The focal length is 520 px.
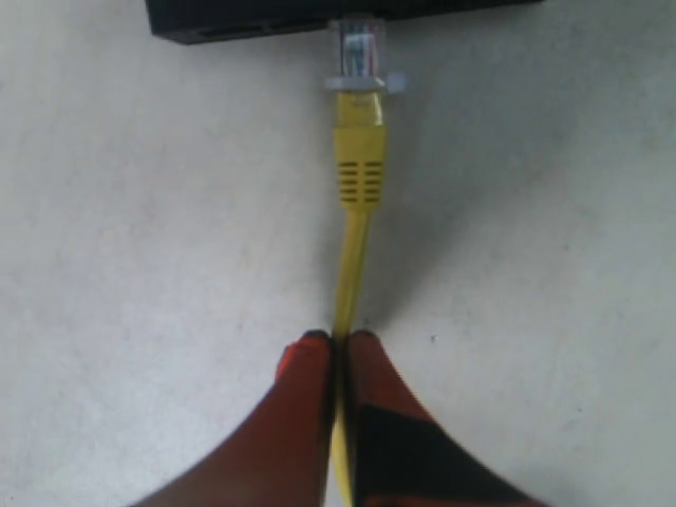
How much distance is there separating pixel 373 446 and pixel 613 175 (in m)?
0.094

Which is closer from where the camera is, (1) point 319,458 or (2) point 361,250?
(1) point 319,458

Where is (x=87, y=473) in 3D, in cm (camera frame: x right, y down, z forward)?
(-6.9, 6.7, 14.5)

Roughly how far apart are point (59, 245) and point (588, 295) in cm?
13.4

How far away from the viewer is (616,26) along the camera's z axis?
0.396 ft

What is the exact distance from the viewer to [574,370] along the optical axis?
14.1 cm

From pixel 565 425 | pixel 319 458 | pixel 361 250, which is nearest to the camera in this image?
pixel 319 458

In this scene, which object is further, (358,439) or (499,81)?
(499,81)

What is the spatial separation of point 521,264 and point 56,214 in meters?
0.116

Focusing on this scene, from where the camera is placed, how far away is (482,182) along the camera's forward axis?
128mm

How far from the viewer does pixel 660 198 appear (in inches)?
5.11

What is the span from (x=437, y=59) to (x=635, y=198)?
6.0cm

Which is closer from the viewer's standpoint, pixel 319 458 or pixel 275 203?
pixel 319 458

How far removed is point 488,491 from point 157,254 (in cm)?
9.6

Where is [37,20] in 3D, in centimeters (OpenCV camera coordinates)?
(-6.7, -4.7, 11.8)

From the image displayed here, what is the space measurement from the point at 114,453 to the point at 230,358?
43 mm

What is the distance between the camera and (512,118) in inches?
4.91

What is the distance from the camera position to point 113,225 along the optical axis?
12.8 cm

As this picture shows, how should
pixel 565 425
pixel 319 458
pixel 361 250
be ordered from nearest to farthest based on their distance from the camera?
1. pixel 319 458
2. pixel 361 250
3. pixel 565 425

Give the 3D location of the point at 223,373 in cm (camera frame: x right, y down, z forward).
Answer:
(-3.0, 3.8, 13.8)

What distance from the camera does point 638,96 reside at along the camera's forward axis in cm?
12.4

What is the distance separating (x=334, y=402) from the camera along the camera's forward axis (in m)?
0.107

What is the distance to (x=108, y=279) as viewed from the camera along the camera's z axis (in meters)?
0.132
